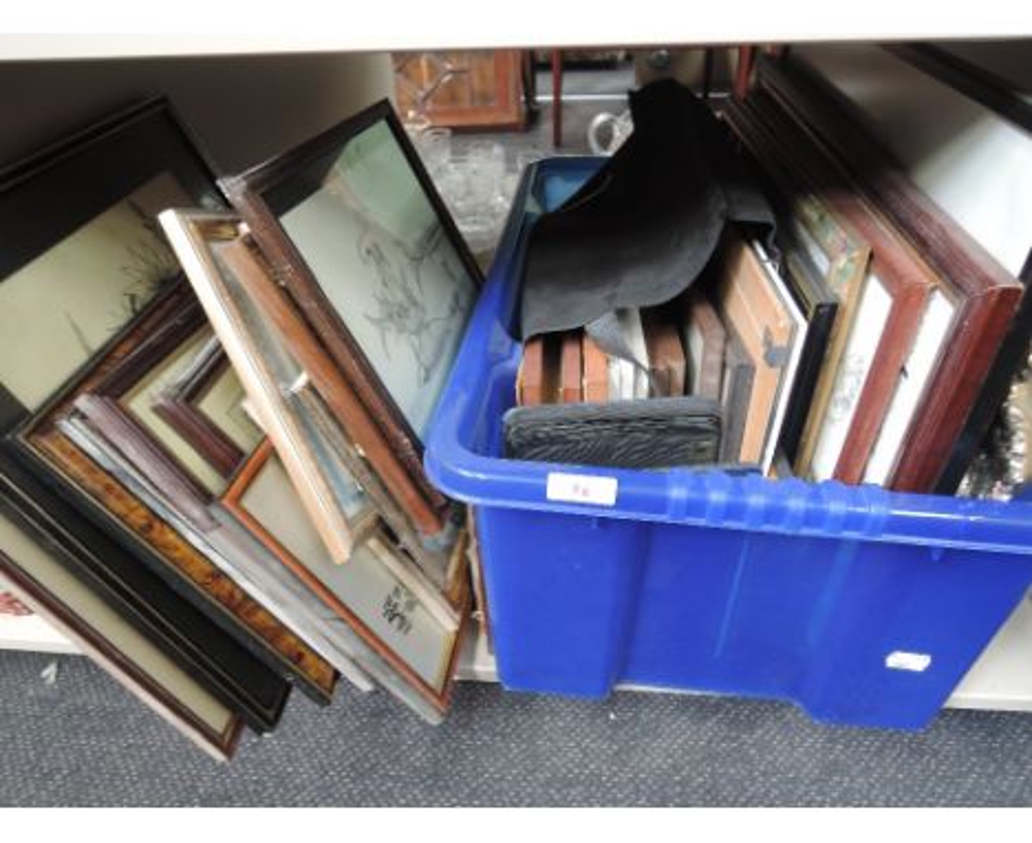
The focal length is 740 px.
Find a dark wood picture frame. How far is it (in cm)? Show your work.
Position in the image: (316, 303)
Edges: (303, 144), (426, 532)
Apparent size = √((426 − 303)² + (532 − 144)²) = 407 px
Physical size ≈ 31.0 cm
Distance = focal length × physical size ÷ apparent size = 740 × 31.0 ÷ 407 = 56.4 cm
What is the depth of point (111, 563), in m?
0.596
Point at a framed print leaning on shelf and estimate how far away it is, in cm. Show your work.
Position in the image: (371, 274)
Edges: (323, 137), (437, 526)
Apparent size = √((437 − 323)² + (526 − 137)²) = 405 px
Physical size ≈ 36.9 cm
Distance = focal length × physical size ÷ apparent size = 740 × 36.9 ÷ 405 = 67.4 cm
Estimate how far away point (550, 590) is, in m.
0.621
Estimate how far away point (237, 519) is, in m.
0.576
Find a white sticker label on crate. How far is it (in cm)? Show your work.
Position in the image: (581, 488)
Edges: (547, 488), (616, 491)
Apparent size = √((616 − 547)² + (491 − 488)²) = 69 px
Physical size ≈ 4.5 cm
Distance = focal length × physical size ÷ apparent size = 740 × 4.5 ÷ 69 = 48.3 cm
